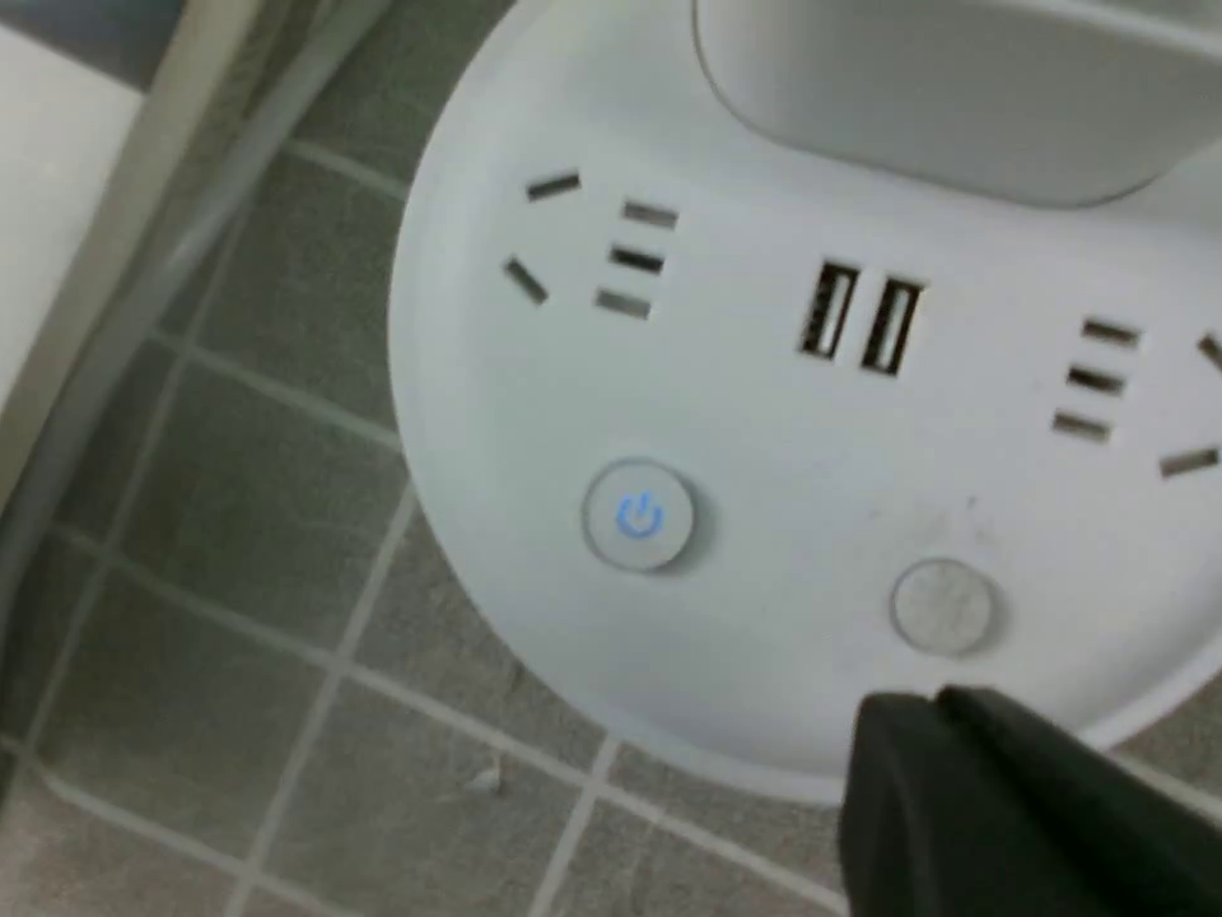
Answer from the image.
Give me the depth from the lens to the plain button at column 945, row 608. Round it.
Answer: 0.16m.
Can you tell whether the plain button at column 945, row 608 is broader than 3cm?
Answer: No.
